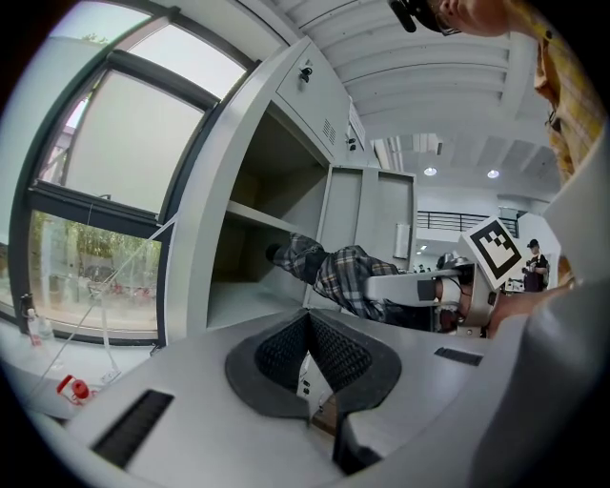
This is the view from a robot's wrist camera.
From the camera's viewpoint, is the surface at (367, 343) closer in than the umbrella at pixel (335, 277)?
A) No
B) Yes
B
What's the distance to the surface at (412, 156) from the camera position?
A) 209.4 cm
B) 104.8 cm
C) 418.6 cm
C
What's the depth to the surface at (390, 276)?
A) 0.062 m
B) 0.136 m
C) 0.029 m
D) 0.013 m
B
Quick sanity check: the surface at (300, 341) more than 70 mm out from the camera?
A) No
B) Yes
B
